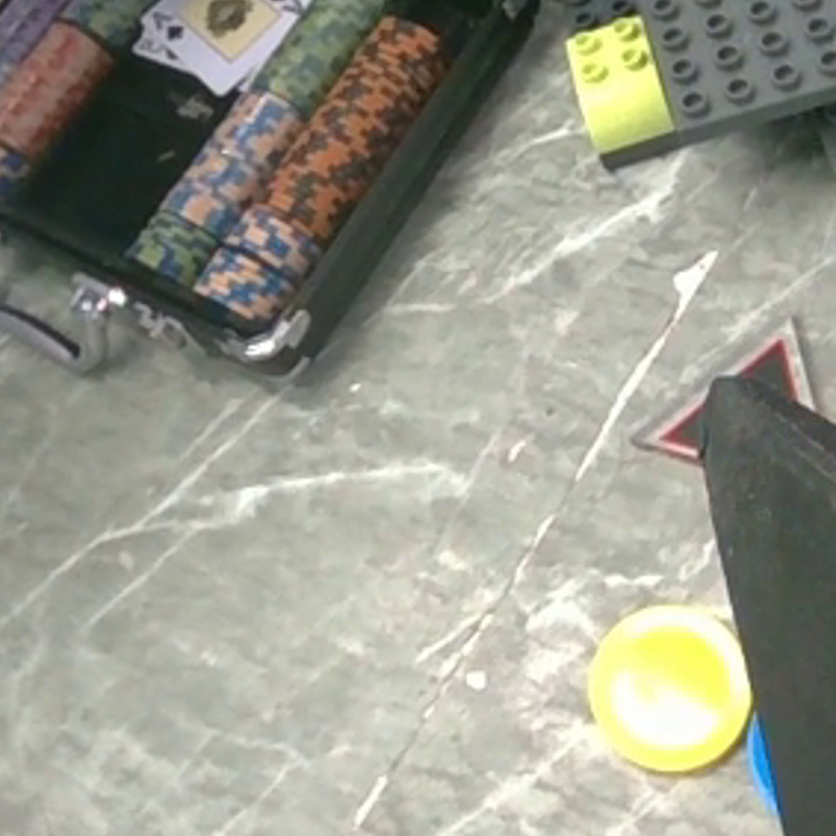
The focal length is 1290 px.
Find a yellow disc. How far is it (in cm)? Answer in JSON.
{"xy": [669, 689], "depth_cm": 39.2}
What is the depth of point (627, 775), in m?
0.39
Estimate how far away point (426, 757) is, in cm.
41.7
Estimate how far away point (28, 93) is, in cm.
63.2
